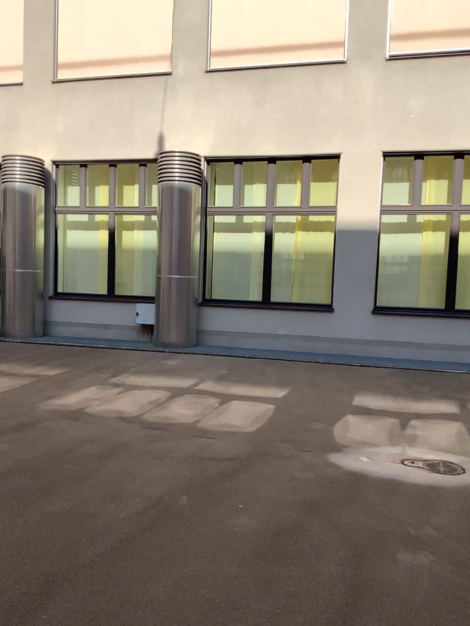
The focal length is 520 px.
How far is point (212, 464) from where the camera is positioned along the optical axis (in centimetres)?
410

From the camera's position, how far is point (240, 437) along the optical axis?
15.7 ft

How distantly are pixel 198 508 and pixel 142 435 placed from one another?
1522mm

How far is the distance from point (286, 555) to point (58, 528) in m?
1.28

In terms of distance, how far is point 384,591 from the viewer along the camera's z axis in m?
2.46

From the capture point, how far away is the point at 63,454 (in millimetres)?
4090

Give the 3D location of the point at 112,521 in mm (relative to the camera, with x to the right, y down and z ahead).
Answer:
(-727, 1237, 3064)

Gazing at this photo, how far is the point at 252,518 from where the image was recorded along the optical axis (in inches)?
125

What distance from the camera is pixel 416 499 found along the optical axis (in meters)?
3.61

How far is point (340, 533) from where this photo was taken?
3.04m

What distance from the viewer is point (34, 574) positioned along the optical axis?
2.46 metres

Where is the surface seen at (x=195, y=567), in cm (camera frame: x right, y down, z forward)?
(-20, 128, 260)

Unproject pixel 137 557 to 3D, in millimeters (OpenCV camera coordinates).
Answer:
(-508, 1266, 2668)

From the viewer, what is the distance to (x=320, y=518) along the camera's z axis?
323 centimetres
